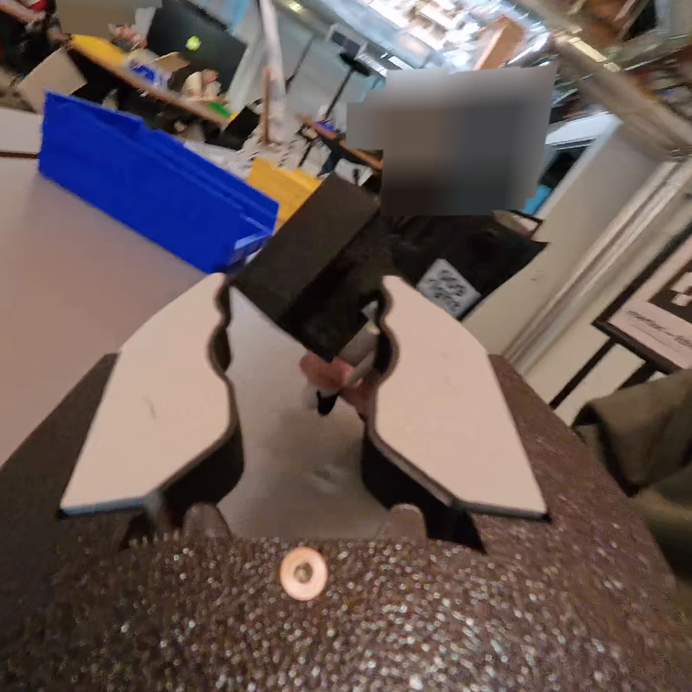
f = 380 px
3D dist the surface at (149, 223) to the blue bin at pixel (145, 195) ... 0.04 m
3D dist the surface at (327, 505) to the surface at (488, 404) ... 0.23 m
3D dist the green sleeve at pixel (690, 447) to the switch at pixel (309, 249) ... 0.39 m
